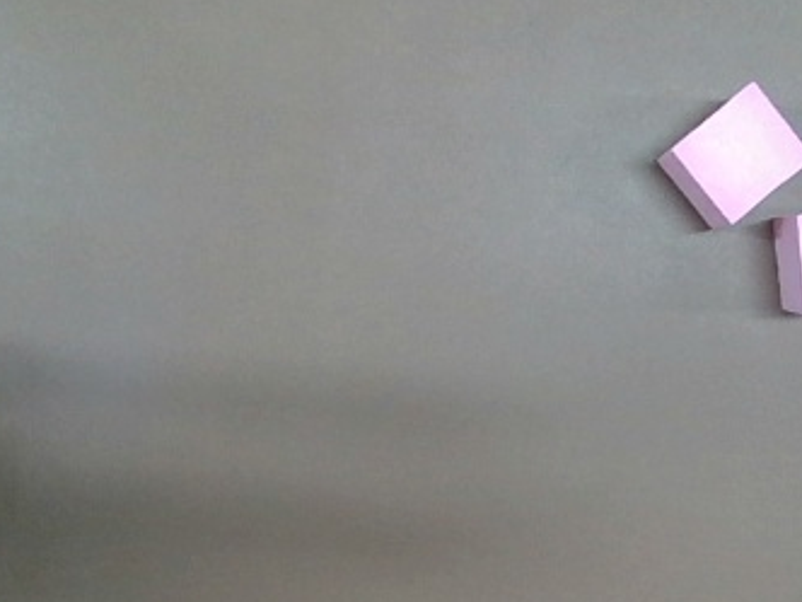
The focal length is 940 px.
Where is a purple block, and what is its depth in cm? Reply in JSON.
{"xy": [742, 148], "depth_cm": 55.2}
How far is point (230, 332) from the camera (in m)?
0.637
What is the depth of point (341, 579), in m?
0.659
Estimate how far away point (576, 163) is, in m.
0.616
